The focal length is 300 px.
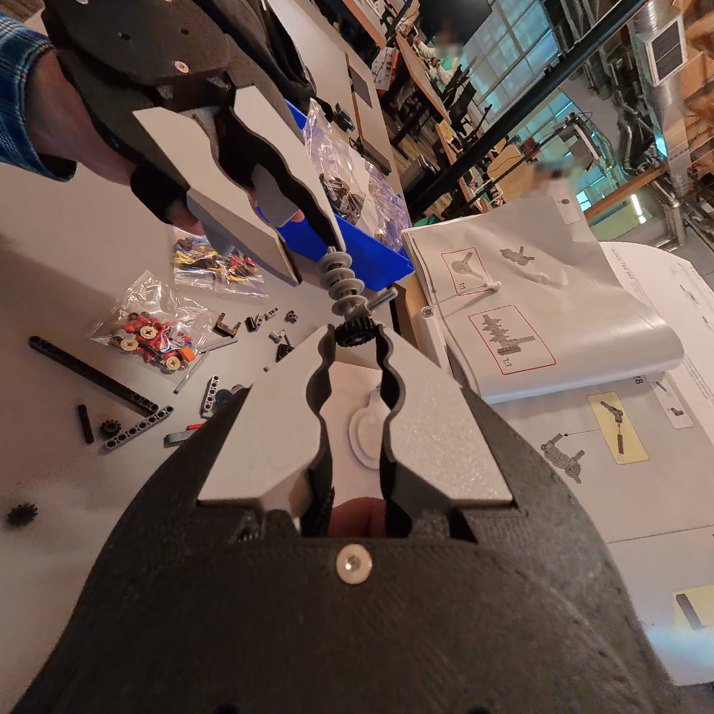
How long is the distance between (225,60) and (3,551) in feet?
1.044

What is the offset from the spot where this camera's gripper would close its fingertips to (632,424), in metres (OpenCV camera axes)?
(0.247, 0.075, 0.116)

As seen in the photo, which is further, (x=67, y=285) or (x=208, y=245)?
(x=208, y=245)

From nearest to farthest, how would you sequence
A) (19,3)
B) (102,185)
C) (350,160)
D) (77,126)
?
(77,126)
(102,185)
(350,160)
(19,3)

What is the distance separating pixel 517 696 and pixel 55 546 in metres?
0.289

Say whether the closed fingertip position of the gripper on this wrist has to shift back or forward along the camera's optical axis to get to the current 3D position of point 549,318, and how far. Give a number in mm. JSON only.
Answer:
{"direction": "forward", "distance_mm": 148}

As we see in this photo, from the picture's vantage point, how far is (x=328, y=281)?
0.153 meters

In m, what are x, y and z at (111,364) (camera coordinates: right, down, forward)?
(-0.218, 0.007, 0.266)

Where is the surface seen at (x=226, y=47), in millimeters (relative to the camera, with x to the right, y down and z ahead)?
(-71, -167, 162)

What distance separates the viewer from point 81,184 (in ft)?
1.034

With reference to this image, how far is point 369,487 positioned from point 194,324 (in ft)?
0.946

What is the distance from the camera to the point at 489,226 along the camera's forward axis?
37.1cm

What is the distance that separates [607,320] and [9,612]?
1.643 ft

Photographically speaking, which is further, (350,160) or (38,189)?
(350,160)

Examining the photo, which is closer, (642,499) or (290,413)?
(290,413)

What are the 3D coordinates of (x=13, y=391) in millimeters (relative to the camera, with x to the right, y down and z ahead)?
(-251, 25, 219)

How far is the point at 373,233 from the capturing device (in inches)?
19.30

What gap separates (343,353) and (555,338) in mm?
280

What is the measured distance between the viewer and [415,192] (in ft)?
11.059

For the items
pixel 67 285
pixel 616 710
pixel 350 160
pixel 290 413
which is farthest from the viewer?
pixel 350 160

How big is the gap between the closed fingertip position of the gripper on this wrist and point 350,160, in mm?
487

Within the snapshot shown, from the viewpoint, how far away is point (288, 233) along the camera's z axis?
458mm

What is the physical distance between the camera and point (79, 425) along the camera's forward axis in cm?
23.4

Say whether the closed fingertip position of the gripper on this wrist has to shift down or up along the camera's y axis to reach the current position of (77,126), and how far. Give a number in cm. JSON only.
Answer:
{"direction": "up", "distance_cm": 11.8}

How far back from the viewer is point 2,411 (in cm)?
21.1

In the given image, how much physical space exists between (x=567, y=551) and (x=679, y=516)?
0.988 ft

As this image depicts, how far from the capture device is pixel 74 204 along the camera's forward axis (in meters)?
0.301
